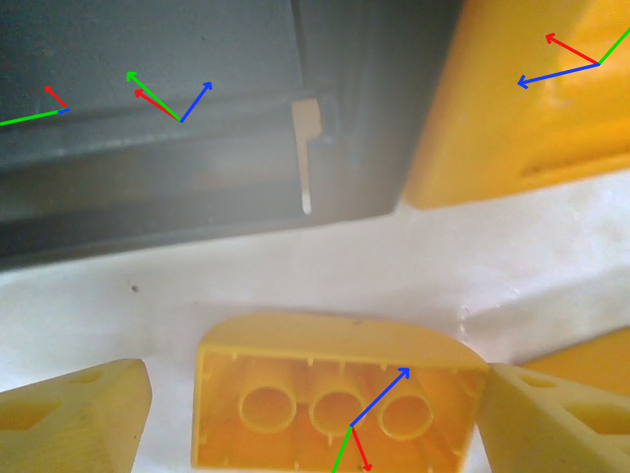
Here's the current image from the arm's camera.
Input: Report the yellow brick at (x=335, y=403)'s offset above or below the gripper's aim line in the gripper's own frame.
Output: 0.1 cm down.
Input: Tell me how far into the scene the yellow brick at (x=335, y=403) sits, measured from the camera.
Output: 8.9 cm.
